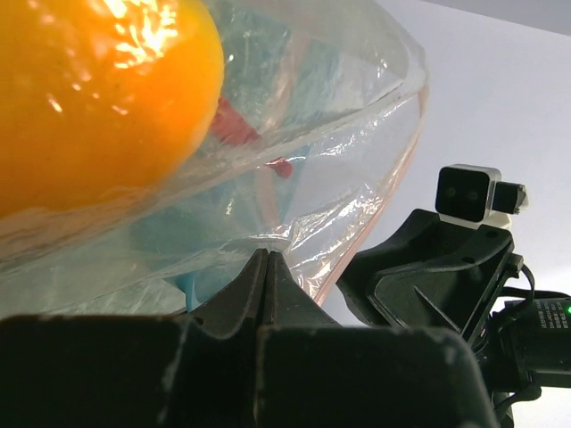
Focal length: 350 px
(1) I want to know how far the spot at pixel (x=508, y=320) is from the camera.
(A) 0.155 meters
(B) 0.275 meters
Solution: (B)
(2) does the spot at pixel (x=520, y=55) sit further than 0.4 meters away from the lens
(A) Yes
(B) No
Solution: (A)
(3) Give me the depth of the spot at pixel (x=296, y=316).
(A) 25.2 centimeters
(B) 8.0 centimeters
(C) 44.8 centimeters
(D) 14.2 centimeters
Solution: (B)
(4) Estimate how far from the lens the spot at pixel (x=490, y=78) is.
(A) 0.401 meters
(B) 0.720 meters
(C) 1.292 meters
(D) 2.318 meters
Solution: (B)
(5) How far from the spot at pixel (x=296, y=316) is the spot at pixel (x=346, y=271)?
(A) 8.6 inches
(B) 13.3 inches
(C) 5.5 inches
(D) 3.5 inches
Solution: (C)
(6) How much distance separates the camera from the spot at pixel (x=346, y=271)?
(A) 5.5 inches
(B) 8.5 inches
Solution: (B)
